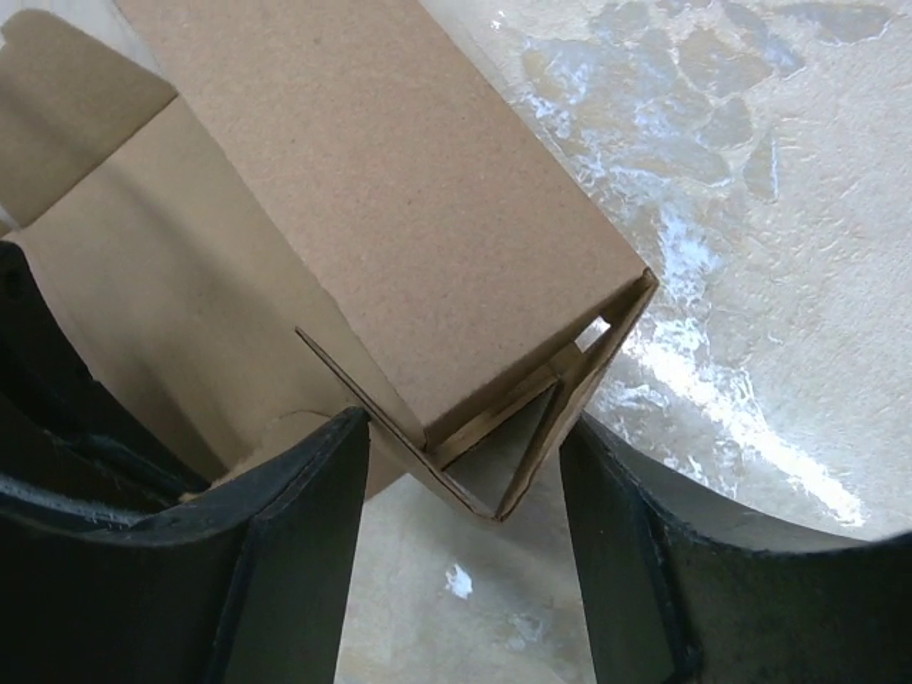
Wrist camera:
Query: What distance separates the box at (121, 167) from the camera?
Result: 21.9 cm.
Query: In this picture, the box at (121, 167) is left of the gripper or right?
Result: Left.
